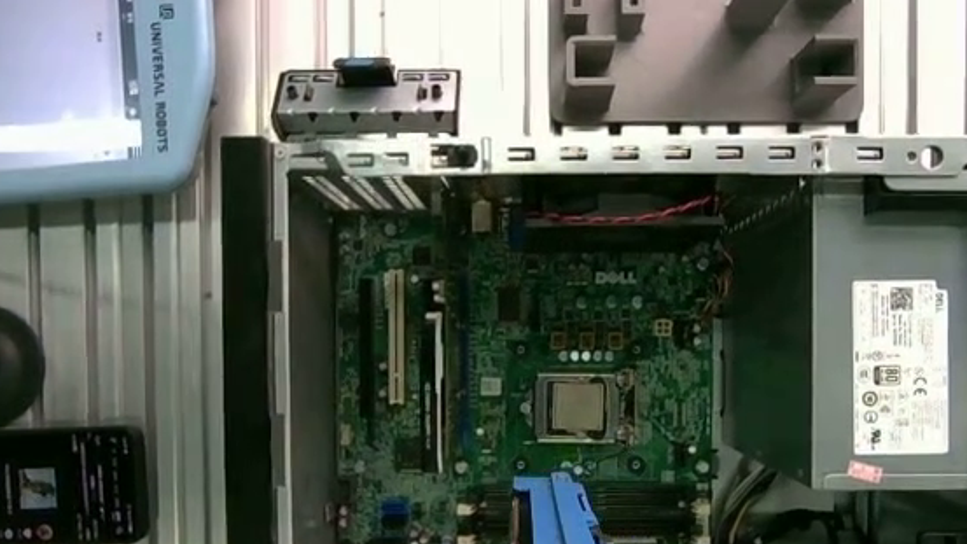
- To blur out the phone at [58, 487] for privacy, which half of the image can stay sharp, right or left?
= right
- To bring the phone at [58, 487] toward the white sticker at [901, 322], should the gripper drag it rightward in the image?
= yes
